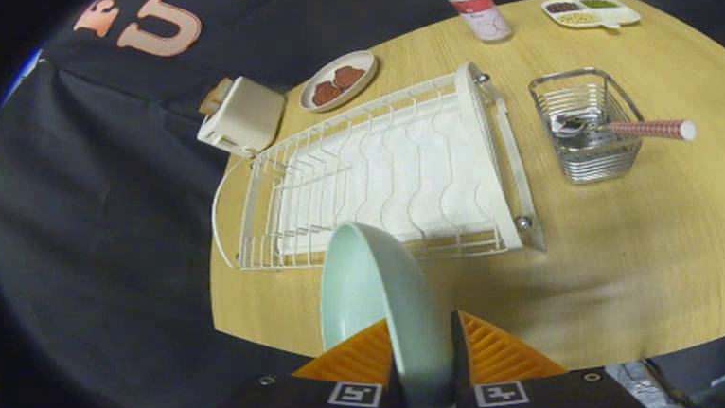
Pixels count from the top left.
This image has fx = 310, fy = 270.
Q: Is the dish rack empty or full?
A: Empty
Q: Could you estimate how far the white toaster at column 241, row 115 is from the camera (millimetres)?
A: 636mm
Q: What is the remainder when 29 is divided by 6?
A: The remainder is 5, because 6 times 4 is 24 and 29 minus 24 is 5.
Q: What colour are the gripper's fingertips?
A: Orange
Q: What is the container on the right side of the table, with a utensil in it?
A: A metal wire basket
